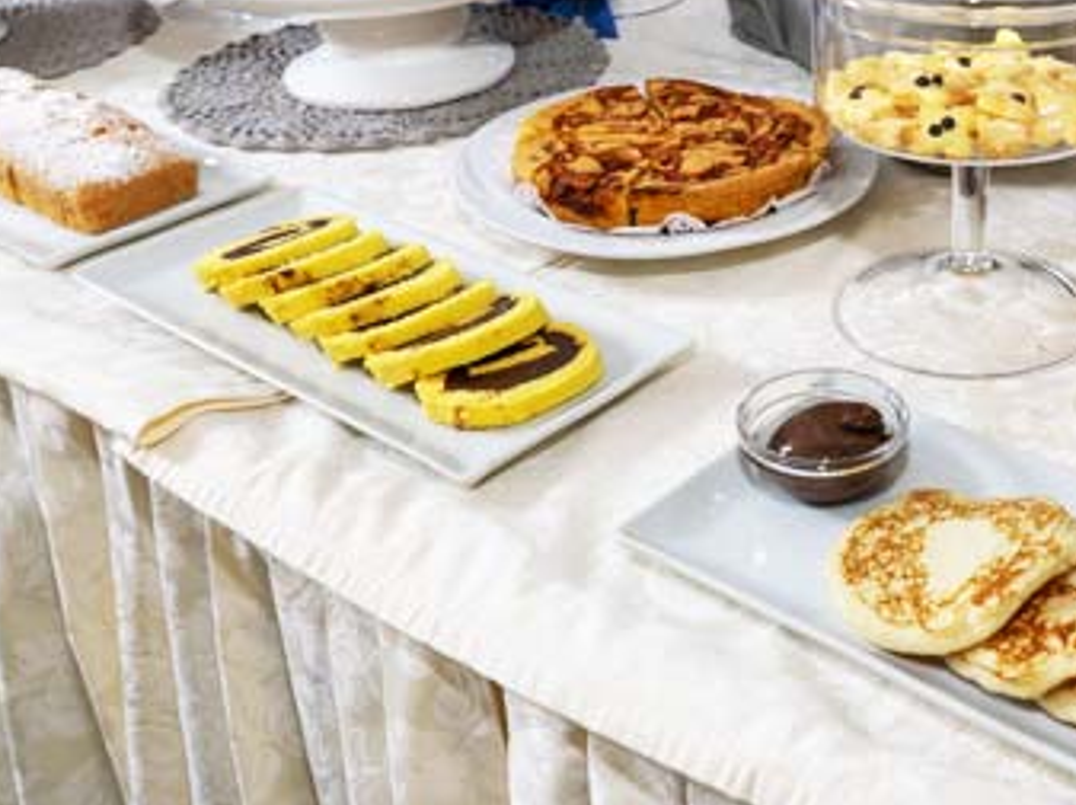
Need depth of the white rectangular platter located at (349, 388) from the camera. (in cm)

approx. 118.0 centimeters

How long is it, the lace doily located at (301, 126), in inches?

approx. 12.0 inches

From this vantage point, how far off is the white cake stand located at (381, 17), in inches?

approx. 61.2 inches

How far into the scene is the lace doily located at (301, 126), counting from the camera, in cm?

approx. 151.3 centimeters

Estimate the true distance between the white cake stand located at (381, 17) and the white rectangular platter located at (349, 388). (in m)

approx. 0.444 meters

